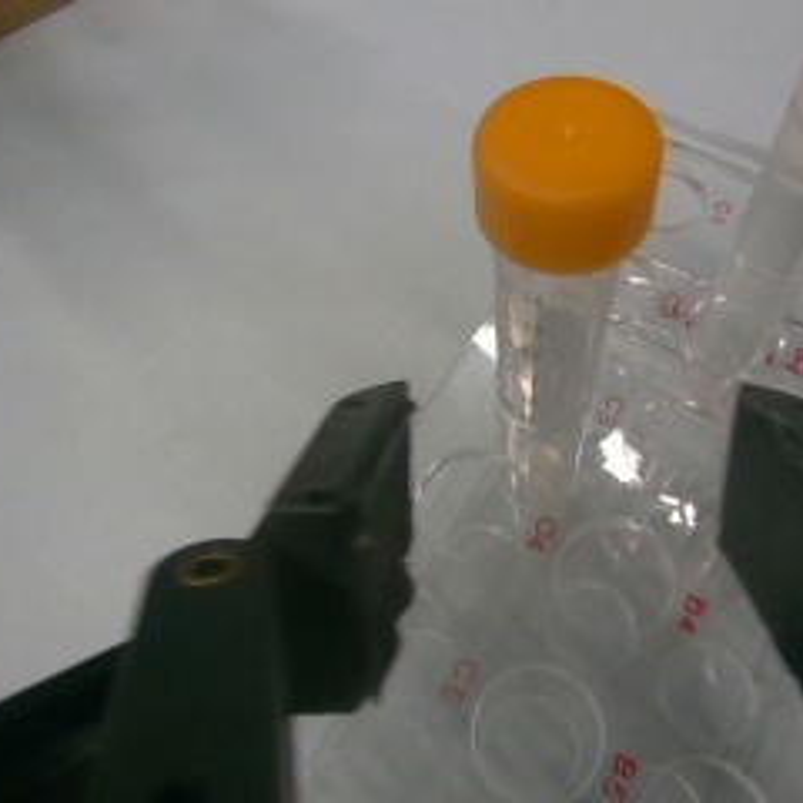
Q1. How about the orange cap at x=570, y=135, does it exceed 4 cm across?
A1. no

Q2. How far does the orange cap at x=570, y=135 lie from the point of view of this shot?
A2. approx. 7.7 cm

